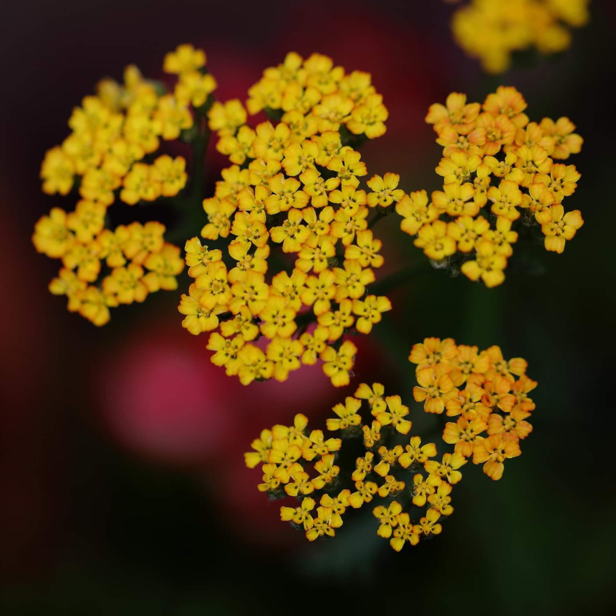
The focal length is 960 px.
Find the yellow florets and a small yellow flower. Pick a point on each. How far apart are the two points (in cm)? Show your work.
Yellow florets: pixel (292, 223), depth ~ 12.3 cm
Small yellow flower: pixel (53, 234), depth ~ 13.1 cm
Offset across the image ~ 3.3 cm
Depth offset = 13.1 - 12.3 = 0.8 cm
Straight-line distance = sqrt(offset across the image**2 + depth offset**2) = sqrt(3.3**2 + 0.8**2) = 3.4 cm
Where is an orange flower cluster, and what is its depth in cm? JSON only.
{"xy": [395, 446], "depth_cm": 12.7}
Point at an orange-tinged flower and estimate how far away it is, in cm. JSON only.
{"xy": [454, 114], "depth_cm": 13.0}
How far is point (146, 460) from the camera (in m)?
0.186
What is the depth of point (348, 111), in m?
0.130
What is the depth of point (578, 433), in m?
0.170
